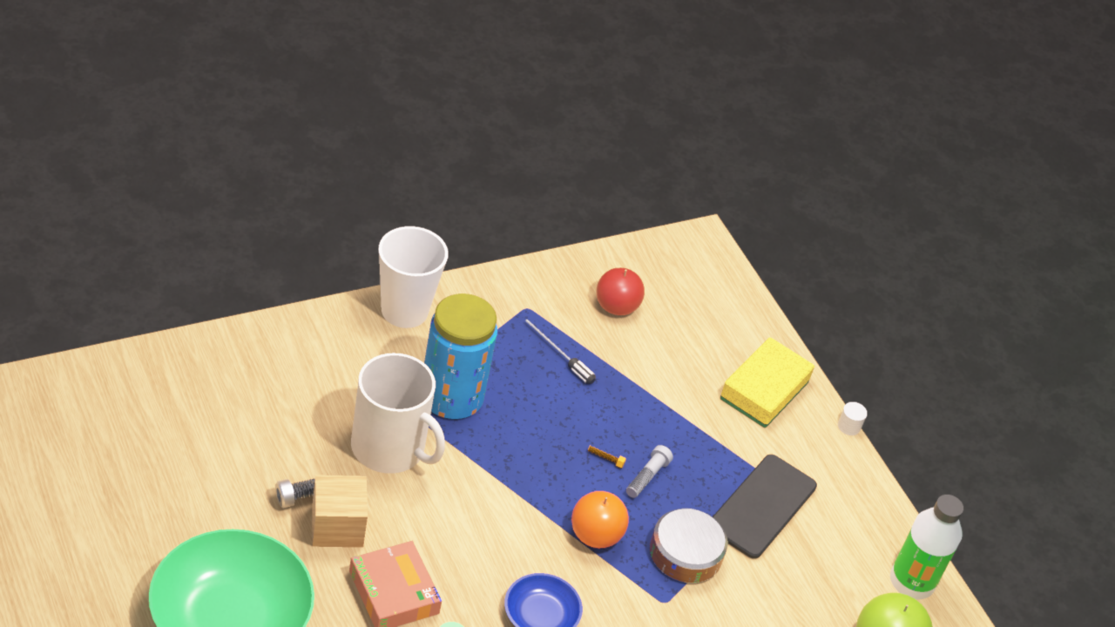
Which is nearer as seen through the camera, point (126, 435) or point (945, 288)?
point (126, 435)

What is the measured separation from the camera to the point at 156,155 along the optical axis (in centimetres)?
365.7

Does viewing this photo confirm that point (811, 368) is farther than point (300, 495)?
Yes

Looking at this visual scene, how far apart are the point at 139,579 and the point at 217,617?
0.319 feet

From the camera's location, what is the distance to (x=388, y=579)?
206.6 centimetres

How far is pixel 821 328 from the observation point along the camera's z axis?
11.875 feet

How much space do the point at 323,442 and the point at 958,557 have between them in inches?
57.80

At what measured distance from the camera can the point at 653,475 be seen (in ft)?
7.355

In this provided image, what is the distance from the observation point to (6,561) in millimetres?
2038

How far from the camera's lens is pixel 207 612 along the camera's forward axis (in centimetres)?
202.9

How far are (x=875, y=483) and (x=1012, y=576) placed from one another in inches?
42.69

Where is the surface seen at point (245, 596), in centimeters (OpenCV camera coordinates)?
(-33.5, 30.3, 205.0)

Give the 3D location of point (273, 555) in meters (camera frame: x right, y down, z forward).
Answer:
(-0.307, 0.261, 2.066)

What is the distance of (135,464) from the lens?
215.1cm

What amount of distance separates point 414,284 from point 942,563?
0.695 m

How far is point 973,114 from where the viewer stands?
4.141 metres

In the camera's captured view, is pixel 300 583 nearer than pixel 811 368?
Yes
